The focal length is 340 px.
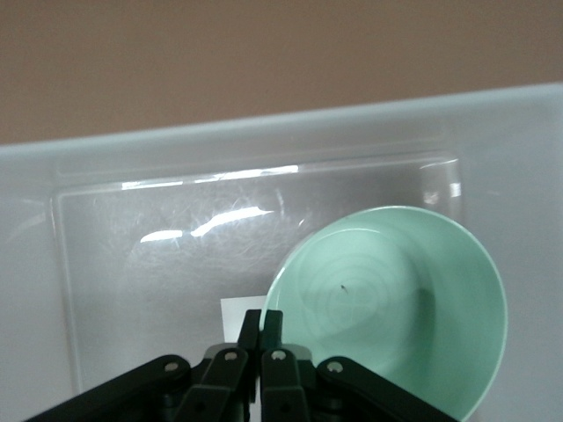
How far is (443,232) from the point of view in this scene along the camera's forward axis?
16.4cm

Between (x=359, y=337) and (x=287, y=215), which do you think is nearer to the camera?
(x=359, y=337)

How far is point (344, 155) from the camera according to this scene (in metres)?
0.234

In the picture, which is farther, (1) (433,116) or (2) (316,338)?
(2) (316,338)

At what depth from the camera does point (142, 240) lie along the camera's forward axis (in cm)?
25.3

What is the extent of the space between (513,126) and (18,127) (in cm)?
33.1

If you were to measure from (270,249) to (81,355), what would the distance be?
0.552ft

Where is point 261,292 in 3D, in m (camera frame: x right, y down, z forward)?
(-0.016, 0.057, 0.249)

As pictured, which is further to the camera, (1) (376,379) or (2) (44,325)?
(2) (44,325)

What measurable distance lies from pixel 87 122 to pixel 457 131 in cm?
25.3

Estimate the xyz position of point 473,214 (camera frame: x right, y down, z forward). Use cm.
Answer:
(13.2, 0.0, 23.6)

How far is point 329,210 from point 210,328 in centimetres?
12.4

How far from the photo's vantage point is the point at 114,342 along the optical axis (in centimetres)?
25.7

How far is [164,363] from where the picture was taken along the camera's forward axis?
0.361ft

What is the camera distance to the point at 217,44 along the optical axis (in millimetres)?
246

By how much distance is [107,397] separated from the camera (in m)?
0.095

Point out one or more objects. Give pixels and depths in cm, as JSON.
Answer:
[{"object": "bowl", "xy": [396, 303], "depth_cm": 20.2}]

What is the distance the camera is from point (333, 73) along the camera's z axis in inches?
9.50
